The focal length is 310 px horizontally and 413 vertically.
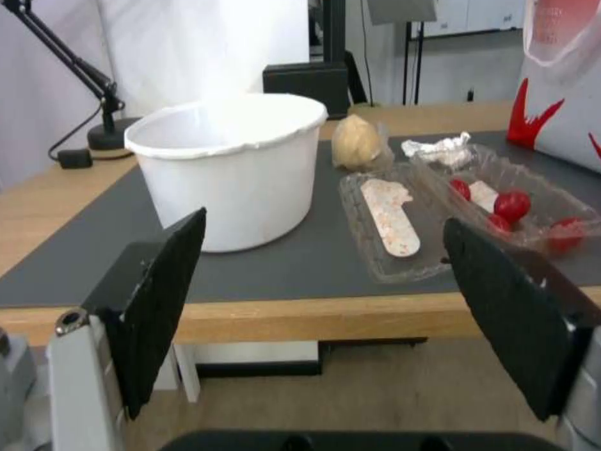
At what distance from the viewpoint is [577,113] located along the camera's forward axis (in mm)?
408

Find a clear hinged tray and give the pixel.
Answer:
(466, 210)

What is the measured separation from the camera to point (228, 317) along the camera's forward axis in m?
0.264

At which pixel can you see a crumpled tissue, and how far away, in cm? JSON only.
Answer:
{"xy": [441, 148], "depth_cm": 48.4}

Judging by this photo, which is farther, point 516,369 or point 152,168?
point 152,168

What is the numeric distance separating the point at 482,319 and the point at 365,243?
23.0cm

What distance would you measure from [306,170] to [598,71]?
364 millimetres

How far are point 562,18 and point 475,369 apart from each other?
1066 mm

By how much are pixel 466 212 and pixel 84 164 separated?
642mm

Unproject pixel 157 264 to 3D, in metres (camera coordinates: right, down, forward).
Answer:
(-0.041, 0.008, 0.089)

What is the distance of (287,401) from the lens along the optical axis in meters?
1.149

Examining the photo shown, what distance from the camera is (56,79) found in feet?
2.836

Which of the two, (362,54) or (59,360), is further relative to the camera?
(362,54)

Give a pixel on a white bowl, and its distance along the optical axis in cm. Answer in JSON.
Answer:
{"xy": [229, 166], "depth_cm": 28.0}

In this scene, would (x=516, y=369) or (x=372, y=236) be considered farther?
(x=372, y=236)

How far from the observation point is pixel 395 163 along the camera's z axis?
1.665ft

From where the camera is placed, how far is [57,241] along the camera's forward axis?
1.227ft

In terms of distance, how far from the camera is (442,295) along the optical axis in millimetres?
267

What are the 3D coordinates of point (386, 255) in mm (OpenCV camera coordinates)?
(86, 22, 314)

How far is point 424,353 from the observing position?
1.261m
